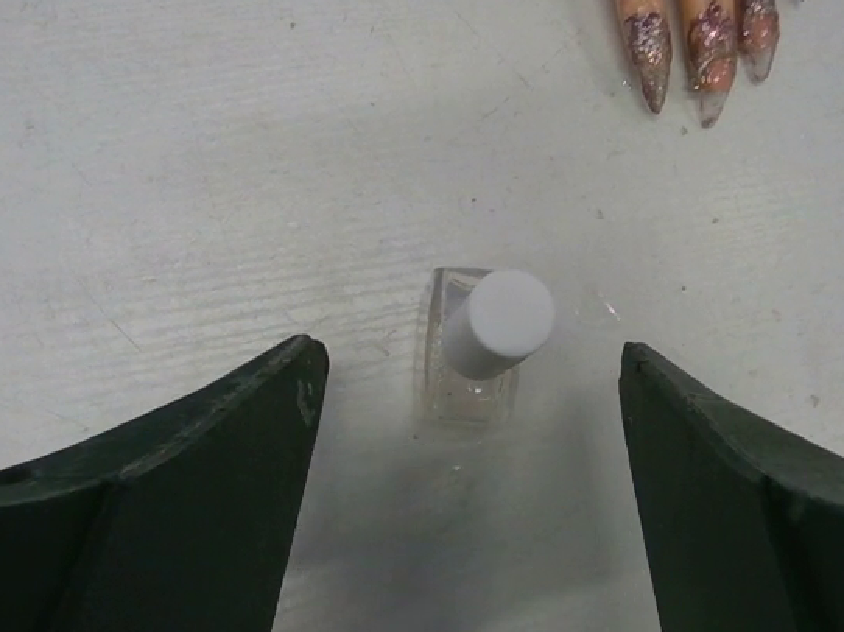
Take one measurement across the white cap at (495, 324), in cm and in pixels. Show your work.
Real size ≈ 1.3 cm
Edge pixels: (469, 298), (526, 355)
Apparent size = √((526 - 469)² + (355 - 298)²) = 81 px
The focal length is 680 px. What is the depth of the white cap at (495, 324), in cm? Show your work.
Depth = focal length · real size / apparent size = 680 · 1.3 / 81 = 10.9 cm
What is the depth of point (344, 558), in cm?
16.7
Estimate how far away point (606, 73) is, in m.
0.205
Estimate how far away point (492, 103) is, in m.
0.196
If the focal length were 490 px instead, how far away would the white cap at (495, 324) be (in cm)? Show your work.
Depth = focal length · real size / apparent size = 490 · 1.3 / 81 = 7.9 cm
